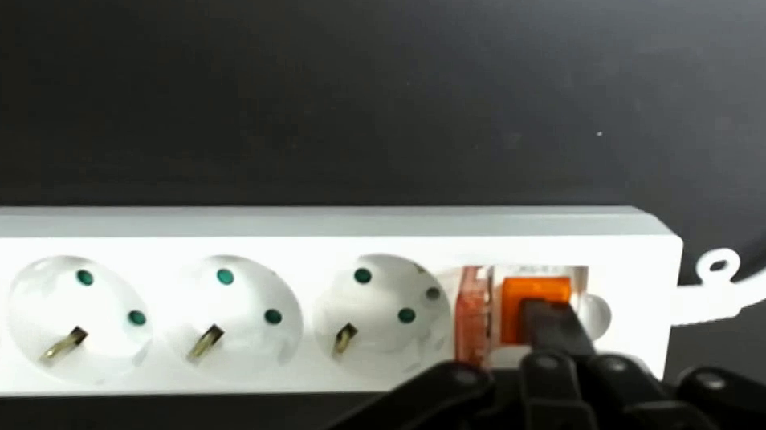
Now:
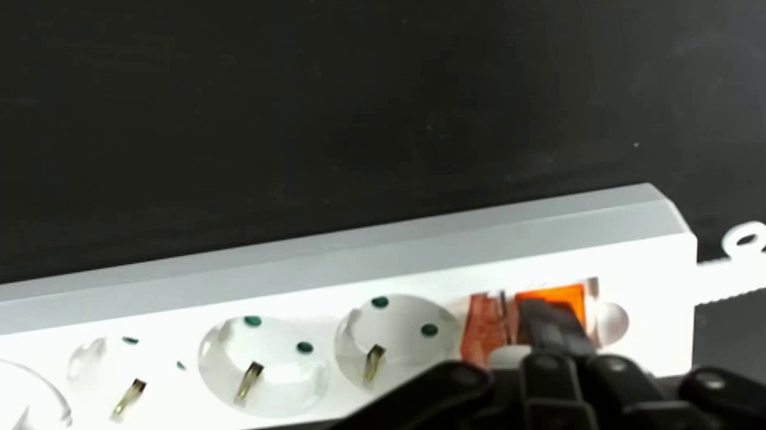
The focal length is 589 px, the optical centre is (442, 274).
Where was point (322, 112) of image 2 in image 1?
[337, 83]
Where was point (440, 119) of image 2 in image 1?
[448, 109]
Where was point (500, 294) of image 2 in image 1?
[488, 275]
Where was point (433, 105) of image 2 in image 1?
[445, 94]
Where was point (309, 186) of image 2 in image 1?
[309, 155]
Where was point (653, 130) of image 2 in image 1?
[641, 153]
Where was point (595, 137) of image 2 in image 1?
[588, 151]
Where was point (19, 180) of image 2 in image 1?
[6, 98]
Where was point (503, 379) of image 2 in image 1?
on the gripper
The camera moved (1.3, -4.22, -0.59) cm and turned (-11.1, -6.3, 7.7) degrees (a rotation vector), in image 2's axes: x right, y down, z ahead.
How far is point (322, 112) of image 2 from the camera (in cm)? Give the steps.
In image 1: (337, 83)
Lens distortion: small
Corrected for the turn = (337, 83) rotated by (11.1, 6.3, -7.7) degrees = (363, -35)
Parallax in y = -35 − 112 = -147 px
Pixels from centre = -35 − 274 = -309 px
Depth = (focal length × move down − pixels from centre × move ahead) / parallax = (589 × (-4.22) − (-309) × (-0.59)) / (-147) = (-2485.58 − 182.31) / (-147) = -2667.89 / (-147) = 18.1 cm
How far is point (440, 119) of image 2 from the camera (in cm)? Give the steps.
In image 1: (448, 109)
Lens distortion: small
Corrected for the turn = (448, 109) rotated by (11.1, 6.3, -7.7) degrees = (484, -28)
Parallax in y = -28 − 119 = -147 px
Pixels from centre = -28 − 274 = -302 px
Depth = (focal length × move down − pixels from centre × move ahead) / parallax = (589 × (-4.22) − (-302) × (-0.59)) / (-147) = (-2485.58 − 178.18) / (-147) = -2663.76 / (-147) = 18.1 cm
